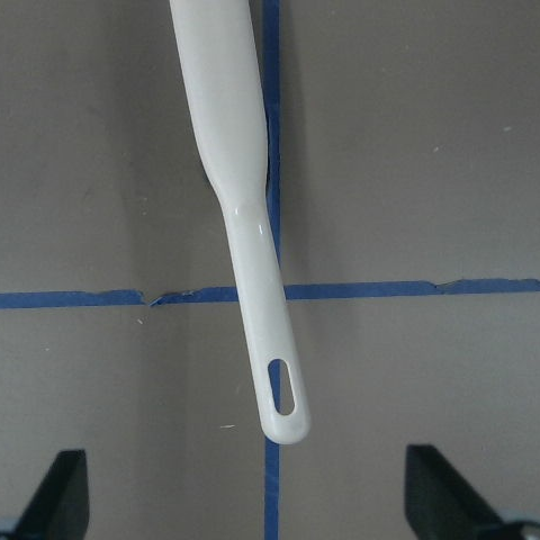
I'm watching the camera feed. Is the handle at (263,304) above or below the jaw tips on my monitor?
above
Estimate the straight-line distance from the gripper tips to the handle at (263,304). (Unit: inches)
4
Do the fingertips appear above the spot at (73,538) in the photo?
yes
